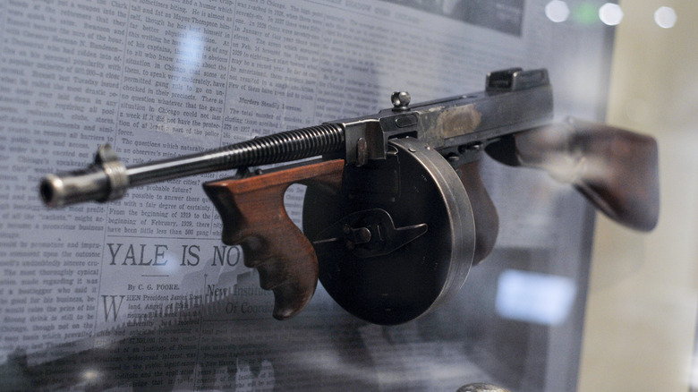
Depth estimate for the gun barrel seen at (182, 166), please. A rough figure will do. 723 millimeters
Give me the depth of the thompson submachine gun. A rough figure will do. 820 millimeters
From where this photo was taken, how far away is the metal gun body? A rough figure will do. 805 millimeters
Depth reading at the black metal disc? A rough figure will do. 812 millimeters
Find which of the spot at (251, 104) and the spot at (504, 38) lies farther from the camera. The spot at (504, 38)
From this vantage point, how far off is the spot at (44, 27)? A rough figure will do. 786 millimeters
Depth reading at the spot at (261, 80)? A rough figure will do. 904 millimeters
